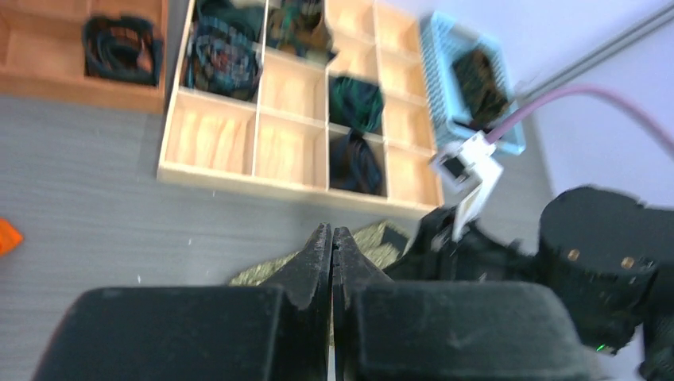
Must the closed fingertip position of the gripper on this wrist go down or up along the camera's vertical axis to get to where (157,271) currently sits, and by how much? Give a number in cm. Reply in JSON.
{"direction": "down", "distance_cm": 7.7}

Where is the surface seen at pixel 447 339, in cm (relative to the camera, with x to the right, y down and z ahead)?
(1.0, 1.3, 3.1)

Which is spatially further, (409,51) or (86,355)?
(409,51)

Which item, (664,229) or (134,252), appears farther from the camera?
(134,252)

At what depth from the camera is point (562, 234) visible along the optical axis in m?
0.186

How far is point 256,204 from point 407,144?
0.326m

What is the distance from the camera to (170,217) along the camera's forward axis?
43.3 cm

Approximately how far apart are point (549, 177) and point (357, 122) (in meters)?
0.608

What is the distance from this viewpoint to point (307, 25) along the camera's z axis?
0.541m

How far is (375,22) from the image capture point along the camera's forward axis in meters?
0.679

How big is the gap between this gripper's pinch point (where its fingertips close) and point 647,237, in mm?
163

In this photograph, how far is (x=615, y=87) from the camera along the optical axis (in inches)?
31.27

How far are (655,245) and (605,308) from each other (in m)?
0.045

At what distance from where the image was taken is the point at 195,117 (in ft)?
1.600

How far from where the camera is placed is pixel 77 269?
373 mm

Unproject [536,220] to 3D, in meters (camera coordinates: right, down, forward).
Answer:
(0.463, 0.064, 0.789)

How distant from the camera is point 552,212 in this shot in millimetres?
195

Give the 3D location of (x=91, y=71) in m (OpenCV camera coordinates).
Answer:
(-0.291, -0.143, 0.402)

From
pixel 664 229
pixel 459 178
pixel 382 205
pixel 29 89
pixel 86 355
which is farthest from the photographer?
pixel 382 205

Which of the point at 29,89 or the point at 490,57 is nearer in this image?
the point at 29,89

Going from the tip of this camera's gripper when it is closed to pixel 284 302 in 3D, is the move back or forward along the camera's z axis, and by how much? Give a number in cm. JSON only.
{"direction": "back", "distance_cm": 11.0}

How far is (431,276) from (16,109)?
1.615ft

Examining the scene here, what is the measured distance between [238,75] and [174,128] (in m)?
0.115

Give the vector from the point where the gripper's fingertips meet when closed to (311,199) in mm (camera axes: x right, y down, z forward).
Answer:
(-35, -7, 366)

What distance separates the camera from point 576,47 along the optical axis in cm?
82.2

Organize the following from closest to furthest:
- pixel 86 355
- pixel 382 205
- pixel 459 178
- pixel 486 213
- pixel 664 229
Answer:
pixel 86 355 < pixel 664 229 < pixel 459 178 < pixel 382 205 < pixel 486 213

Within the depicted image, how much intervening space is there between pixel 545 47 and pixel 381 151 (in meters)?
0.574
